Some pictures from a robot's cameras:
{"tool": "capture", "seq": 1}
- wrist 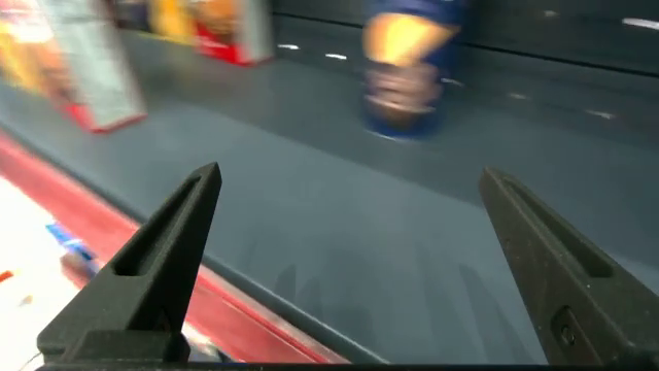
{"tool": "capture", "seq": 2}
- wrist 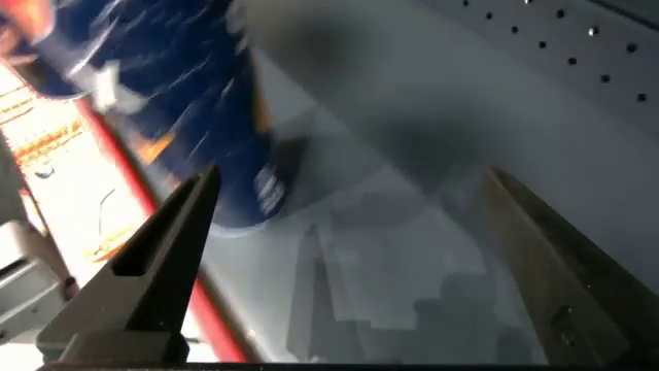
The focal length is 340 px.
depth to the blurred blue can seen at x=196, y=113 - 5.8 in.
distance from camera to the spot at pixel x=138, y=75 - 5.1 in.
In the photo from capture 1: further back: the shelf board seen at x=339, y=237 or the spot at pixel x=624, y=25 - The spot at pixel x=624, y=25.
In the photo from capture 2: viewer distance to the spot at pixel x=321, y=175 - 9.8 in.
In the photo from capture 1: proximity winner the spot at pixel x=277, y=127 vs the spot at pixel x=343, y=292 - The spot at pixel x=343, y=292.
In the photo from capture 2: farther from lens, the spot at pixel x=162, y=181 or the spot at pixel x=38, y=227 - The spot at pixel x=38, y=227.
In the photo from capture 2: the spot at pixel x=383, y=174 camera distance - 9.9 in.
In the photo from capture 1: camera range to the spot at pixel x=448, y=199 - 11.0 in.
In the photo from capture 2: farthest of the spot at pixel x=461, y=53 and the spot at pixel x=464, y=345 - The spot at pixel x=461, y=53.
